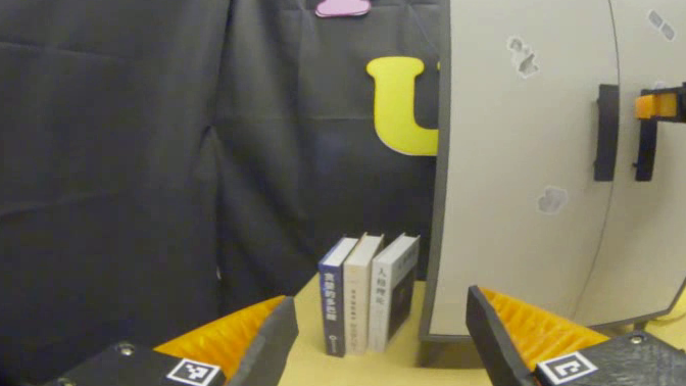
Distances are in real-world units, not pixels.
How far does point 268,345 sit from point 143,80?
36.54 inches

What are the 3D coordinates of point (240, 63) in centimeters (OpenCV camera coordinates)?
(-37.2, -49.2, 101.7)

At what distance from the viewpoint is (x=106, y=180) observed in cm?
69.6

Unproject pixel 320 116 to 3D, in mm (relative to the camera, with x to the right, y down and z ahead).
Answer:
(-80, -286, 1062)

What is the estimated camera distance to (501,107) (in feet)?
1.363

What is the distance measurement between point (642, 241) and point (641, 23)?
1.459 ft

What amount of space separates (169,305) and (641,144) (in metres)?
1.261

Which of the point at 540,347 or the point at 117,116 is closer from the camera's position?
the point at 540,347

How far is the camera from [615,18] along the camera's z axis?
0.306 metres

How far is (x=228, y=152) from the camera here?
3.639 ft

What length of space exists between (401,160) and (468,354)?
0.692m

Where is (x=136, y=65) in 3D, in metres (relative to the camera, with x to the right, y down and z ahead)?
(-0.596, -0.362, 0.717)

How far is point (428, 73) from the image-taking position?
3.061 ft

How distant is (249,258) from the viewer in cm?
121.6

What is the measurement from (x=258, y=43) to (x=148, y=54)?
402 millimetres

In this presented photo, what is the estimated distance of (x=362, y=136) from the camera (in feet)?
3.428

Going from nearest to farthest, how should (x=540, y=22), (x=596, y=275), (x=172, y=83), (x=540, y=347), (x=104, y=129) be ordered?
(x=540, y=347), (x=540, y=22), (x=596, y=275), (x=104, y=129), (x=172, y=83)

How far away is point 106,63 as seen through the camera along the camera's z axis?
2.053 feet

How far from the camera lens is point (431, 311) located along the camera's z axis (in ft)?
1.851

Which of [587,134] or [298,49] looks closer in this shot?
[587,134]

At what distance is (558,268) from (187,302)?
1.055m

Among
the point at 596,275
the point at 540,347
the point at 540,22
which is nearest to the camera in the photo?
the point at 540,347

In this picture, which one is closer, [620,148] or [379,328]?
[620,148]
